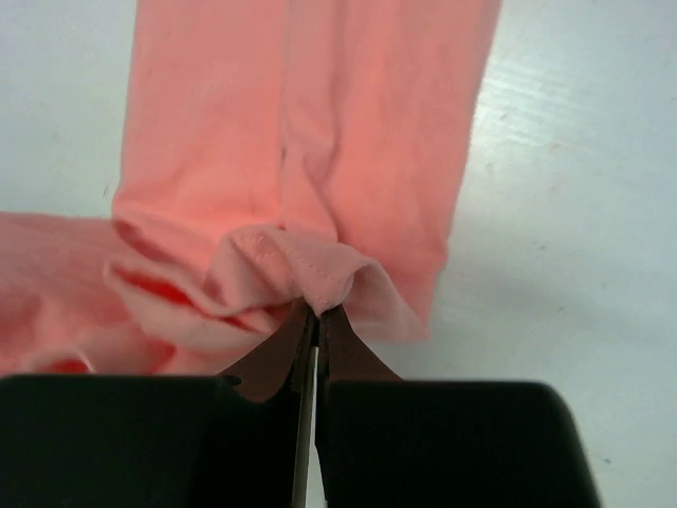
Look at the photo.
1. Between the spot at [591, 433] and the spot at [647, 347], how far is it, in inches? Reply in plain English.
distance from the spot at [647, 347] to the spot at [591, 433] is roughly 2.2 inches
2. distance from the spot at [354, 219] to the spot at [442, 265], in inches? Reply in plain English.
In the real scene, the spot at [354, 219] and the spot at [442, 265] are separated by 2.2 inches, point to point.
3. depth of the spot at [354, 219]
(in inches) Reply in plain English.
From where the picture was taken, the spot at [354, 219] is about 9.2 inches away.
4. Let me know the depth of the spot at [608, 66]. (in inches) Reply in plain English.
The z-distance from the camera to the spot at [608, 66] is 7.7 inches.
